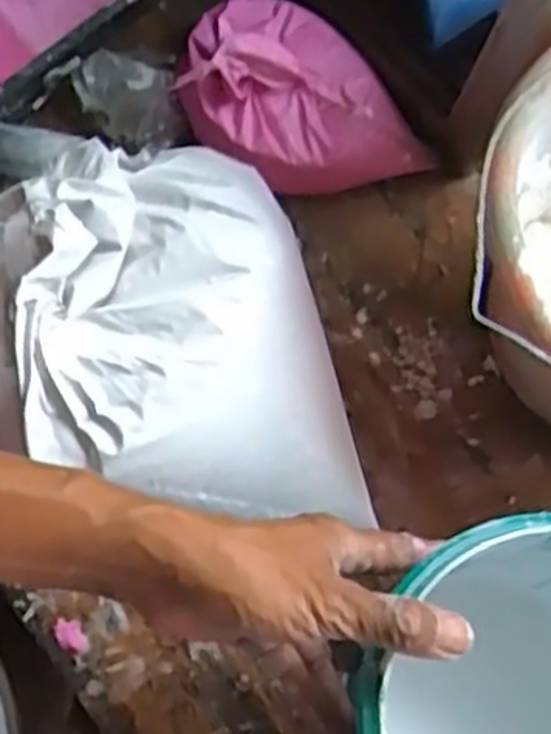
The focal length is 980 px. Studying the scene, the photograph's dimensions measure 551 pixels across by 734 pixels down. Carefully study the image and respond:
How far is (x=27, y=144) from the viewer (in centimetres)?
60.8

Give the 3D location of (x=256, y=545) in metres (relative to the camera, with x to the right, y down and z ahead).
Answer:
(-0.008, 0.069, 0.385)

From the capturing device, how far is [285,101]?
0.626 metres

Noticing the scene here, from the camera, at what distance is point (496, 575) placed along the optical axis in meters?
0.536

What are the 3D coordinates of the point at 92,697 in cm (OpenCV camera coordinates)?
(-10.1, 18.1, 54.0)

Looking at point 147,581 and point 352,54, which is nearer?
point 147,581

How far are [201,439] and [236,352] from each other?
0.049m

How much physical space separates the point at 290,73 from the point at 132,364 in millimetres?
236

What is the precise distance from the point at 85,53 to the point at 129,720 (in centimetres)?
39.9

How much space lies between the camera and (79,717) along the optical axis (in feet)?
4.132

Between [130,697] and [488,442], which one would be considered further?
[488,442]

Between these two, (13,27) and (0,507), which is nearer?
(0,507)

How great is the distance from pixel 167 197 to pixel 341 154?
13.3 cm

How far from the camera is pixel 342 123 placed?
63.0 cm

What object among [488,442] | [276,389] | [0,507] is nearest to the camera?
[0,507]

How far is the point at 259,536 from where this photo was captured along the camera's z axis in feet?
1.280

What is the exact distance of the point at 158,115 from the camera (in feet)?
2.071

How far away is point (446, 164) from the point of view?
64.4 cm

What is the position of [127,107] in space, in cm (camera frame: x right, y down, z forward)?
(-9.9, -17.3, 64.1)

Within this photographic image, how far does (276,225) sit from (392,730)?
334 mm

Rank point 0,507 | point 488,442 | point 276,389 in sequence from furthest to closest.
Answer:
point 488,442
point 276,389
point 0,507

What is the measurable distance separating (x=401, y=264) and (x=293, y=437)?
0.159 meters

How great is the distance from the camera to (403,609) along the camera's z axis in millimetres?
393
